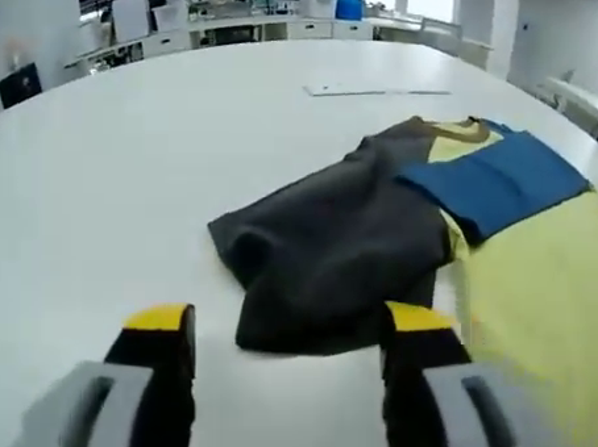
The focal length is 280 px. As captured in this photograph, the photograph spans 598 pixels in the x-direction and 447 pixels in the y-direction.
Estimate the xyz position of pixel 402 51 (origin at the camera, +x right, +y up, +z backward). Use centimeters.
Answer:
(35.3, 55.4, -74.6)

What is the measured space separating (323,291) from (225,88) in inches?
15.80

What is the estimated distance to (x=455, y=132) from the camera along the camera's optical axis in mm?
299

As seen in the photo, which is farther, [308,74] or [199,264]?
[308,74]

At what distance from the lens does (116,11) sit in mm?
1314

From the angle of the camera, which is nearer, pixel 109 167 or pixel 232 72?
pixel 109 167

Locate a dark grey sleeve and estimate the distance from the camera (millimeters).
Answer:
(337, 243), 165 millimeters

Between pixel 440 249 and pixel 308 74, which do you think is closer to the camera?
pixel 440 249

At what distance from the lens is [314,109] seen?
0.344m

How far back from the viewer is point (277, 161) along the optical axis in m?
0.252

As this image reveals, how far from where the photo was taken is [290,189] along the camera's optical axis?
0.204 metres

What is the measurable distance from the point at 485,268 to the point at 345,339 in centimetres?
11.0

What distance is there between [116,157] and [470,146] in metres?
0.416

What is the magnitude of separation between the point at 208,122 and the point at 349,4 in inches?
95.32

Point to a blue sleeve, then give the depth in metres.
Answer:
(494, 178), 0.232 metres

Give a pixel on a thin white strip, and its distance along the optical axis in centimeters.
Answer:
(364, 90), 40.9 centimeters

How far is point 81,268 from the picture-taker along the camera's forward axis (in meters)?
0.154

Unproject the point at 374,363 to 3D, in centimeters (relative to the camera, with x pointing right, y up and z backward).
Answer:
(3.8, -7.1, -12.5)

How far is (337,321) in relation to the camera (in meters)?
0.133

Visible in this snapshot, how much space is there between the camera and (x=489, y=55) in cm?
267.7

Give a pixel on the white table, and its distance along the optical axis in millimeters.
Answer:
[48,211], 193 millimeters
